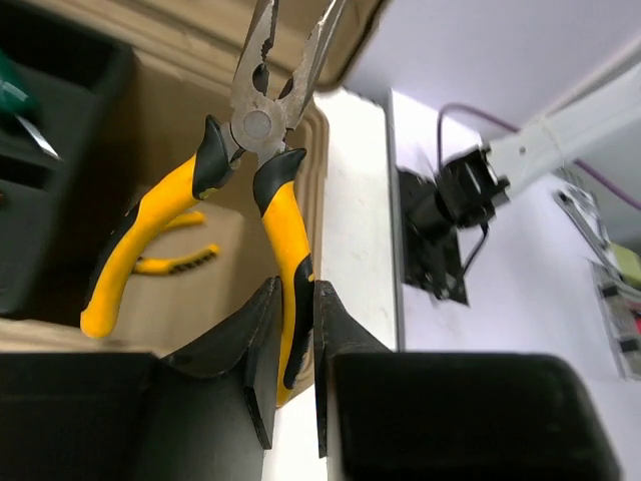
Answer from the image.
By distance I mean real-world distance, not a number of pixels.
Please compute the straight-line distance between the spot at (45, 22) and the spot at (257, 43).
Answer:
8.9 in.
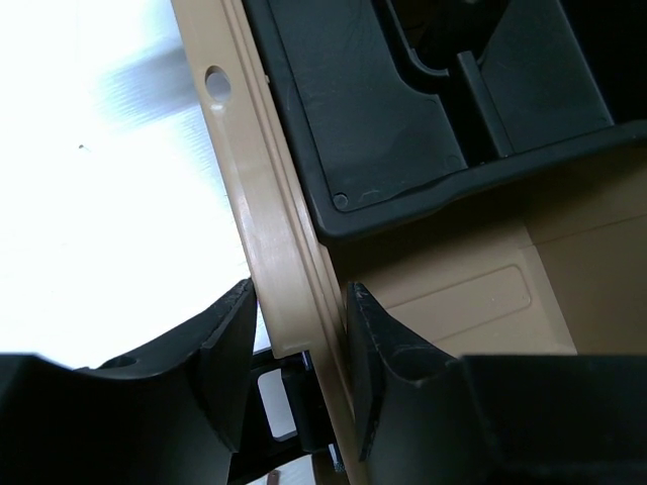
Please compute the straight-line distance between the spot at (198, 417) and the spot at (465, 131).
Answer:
6.3 in.
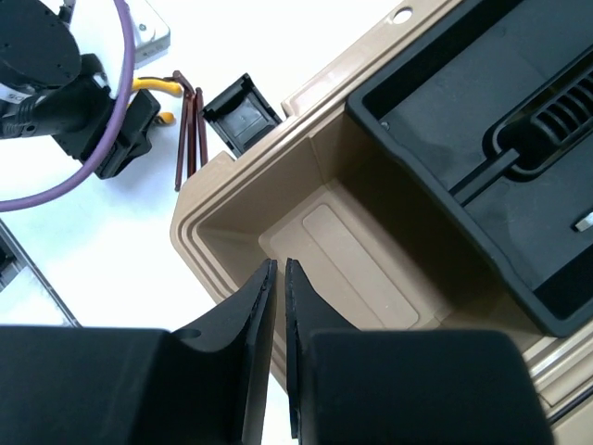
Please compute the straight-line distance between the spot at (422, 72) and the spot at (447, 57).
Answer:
0.9 in.
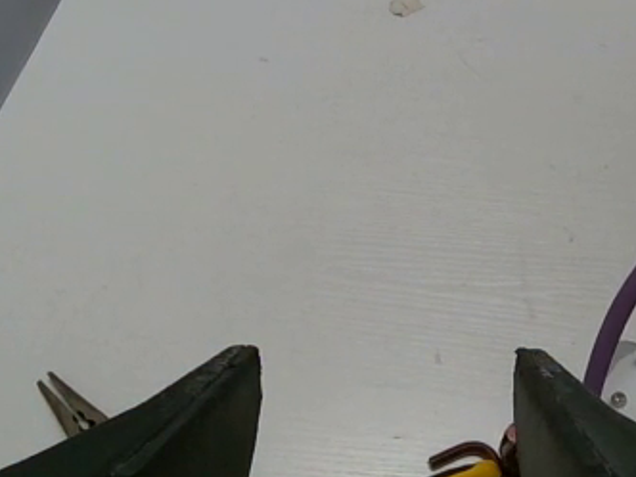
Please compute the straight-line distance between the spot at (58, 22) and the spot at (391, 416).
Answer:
16.1 in.
